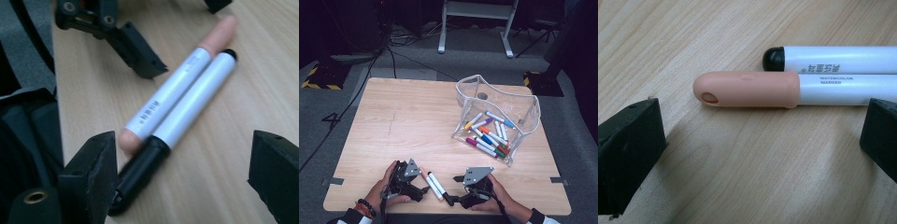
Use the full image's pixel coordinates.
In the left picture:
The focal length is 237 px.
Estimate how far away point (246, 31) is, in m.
0.196
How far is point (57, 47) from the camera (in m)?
0.198
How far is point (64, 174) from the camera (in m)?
0.065
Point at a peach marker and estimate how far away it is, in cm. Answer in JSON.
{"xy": [173, 93], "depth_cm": 14.9}
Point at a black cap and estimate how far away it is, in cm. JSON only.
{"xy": [140, 168], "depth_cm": 12.4}
